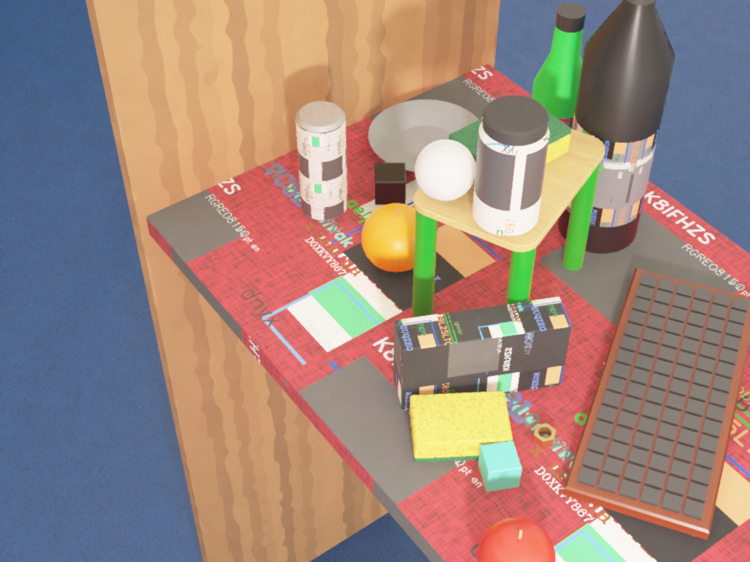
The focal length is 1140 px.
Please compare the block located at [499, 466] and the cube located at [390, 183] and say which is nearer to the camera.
the block
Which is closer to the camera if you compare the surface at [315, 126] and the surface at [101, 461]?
the surface at [315, 126]
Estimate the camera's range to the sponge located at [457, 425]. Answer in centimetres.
~105.4 centimetres
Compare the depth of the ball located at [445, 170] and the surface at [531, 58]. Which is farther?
the surface at [531, 58]
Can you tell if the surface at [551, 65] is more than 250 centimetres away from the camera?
no
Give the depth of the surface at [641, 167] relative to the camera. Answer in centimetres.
~117.7 centimetres
